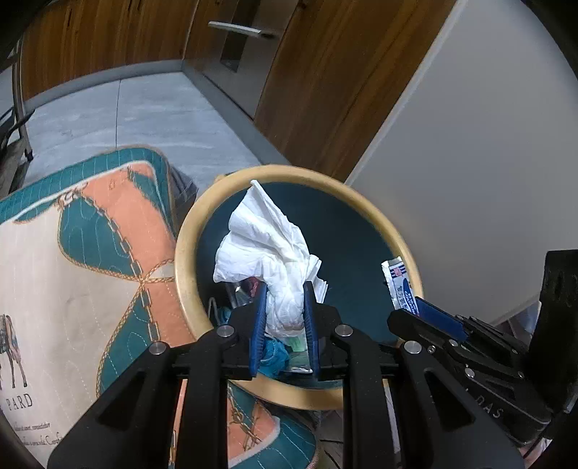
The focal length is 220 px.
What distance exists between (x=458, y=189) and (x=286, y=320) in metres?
0.236

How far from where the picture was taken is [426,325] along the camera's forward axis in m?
0.110

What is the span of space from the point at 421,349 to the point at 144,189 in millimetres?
268

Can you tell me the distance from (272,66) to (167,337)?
2.136 ft

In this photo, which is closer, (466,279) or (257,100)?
(466,279)

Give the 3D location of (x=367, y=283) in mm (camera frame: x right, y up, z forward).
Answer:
(114, -65, 293)

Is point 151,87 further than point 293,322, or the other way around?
point 151,87

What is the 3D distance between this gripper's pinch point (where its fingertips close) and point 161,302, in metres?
0.101

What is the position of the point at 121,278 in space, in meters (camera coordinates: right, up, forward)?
(-0.140, -0.036, 0.150)

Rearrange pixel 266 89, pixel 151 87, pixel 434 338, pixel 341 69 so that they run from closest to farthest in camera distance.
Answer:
1. pixel 434 338
2. pixel 341 69
3. pixel 266 89
4. pixel 151 87

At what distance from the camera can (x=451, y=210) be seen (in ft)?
0.684

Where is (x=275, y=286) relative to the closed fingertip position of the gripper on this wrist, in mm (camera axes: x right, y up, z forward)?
(-5, 10, -22)

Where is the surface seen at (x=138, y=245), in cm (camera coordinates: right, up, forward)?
(-13.5, -0.8, 17.1)

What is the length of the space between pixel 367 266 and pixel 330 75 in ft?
1.272

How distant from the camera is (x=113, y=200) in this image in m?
0.184

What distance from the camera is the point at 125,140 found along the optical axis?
1.837 ft

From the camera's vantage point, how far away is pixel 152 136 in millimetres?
611

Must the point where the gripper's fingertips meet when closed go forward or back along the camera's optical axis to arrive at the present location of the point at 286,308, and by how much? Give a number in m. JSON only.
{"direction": "back", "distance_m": 0.025}

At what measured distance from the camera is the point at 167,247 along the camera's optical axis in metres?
0.183

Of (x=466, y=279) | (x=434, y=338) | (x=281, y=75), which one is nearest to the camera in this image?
(x=434, y=338)

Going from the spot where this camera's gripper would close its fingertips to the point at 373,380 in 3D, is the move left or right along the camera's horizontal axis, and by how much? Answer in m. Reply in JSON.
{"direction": "right", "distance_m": 0.026}

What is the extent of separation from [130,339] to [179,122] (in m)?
0.828

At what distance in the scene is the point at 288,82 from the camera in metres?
0.466

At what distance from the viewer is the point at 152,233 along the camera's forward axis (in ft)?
0.604

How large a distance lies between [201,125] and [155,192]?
0.662m

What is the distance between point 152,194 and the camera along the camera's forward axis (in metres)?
0.210
